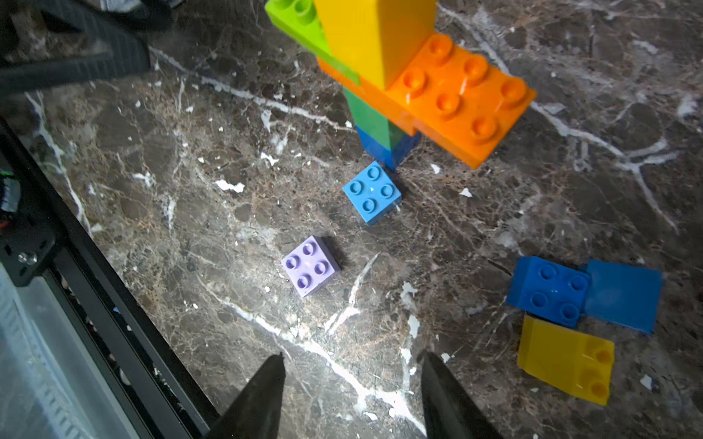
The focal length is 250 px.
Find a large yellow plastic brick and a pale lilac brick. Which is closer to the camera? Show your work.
Large yellow plastic brick: pixel (567, 357), depth: about 13.7 cm
Pale lilac brick: pixel (311, 267), depth: about 18.2 cm
Compare the depths: 13.7 < 18.2
Closer to the camera: large yellow plastic brick
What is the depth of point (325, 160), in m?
0.213
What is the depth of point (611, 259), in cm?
16.1
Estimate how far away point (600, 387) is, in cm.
12.9
